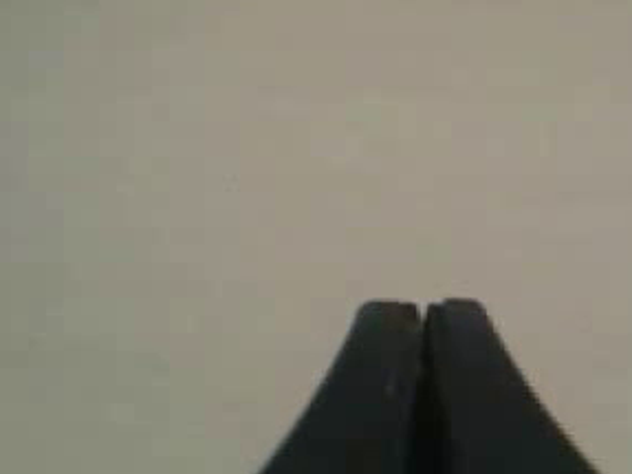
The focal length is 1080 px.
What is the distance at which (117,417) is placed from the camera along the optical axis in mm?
384

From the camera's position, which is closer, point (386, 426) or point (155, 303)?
point (386, 426)

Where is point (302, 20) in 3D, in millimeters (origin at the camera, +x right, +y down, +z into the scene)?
(-8, -124, 620)

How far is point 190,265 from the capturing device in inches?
17.53

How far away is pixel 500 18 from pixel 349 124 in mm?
150

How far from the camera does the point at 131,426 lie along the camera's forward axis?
0.382 meters

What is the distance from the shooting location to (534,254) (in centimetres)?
44.8

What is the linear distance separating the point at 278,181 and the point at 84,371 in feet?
0.427

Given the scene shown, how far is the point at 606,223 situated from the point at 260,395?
0.562 ft

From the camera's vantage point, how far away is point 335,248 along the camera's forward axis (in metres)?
0.453

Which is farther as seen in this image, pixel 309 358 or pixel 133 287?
pixel 133 287

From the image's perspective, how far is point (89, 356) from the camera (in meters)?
0.408

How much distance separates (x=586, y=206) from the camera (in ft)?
1.555

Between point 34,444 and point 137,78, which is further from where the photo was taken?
point 137,78

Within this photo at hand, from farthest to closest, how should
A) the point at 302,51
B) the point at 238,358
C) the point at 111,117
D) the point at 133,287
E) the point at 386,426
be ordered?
the point at 302,51 > the point at 111,117 > the point at 133,287 > the point at 238,358 > the point at 386,426

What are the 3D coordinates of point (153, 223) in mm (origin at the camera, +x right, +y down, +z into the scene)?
(-68, -6, 467)

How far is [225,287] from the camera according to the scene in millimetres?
435

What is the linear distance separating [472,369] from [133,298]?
34.1cm

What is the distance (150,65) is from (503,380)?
0.503 meters

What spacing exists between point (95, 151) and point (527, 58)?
9.27 inches

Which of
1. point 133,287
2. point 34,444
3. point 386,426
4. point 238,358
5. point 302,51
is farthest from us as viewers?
point 302,51

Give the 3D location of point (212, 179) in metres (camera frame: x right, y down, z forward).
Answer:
(-0.046, -0.026, 0.493)

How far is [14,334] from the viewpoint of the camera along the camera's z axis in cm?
41.7
